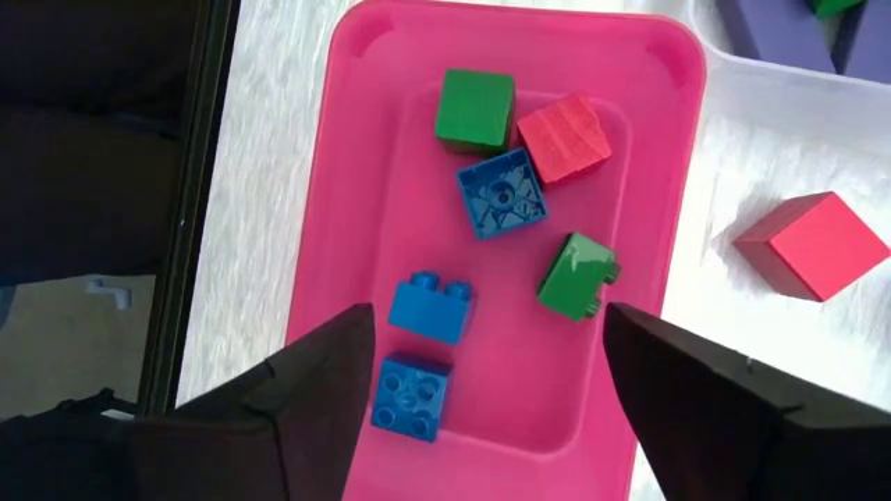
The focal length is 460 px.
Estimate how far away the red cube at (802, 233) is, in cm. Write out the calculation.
Real size ≈ 4.1 cm
Edges: (780, 203), (843, 289)
Apparent size = √((843 − 780)² + (289 − 203)²) = 107 px
Distance = focal length × real size ÷ apparent size = 460 × 4.1 ÷ 107 = 17.6 cm
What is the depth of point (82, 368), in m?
1.150
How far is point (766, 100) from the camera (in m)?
0.174
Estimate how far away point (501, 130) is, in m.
0.190
